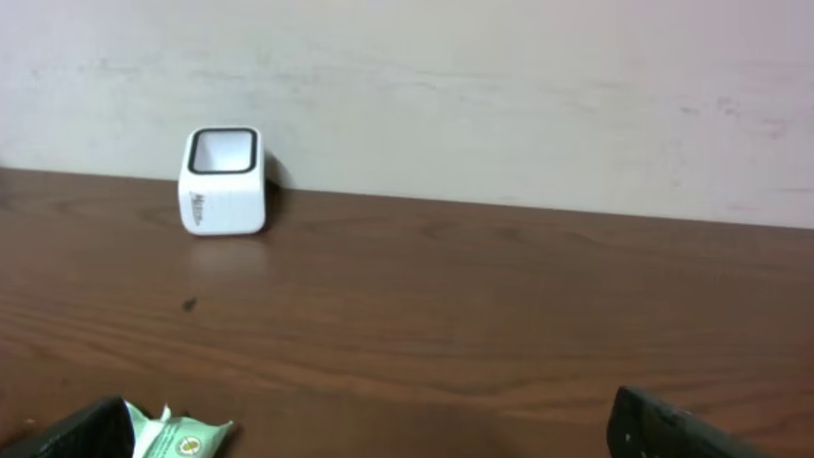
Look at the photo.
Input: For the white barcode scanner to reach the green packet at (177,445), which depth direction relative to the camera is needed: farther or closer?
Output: Closer.
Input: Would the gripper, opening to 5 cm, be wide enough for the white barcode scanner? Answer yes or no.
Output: No.
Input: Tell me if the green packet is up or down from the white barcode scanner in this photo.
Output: Down.
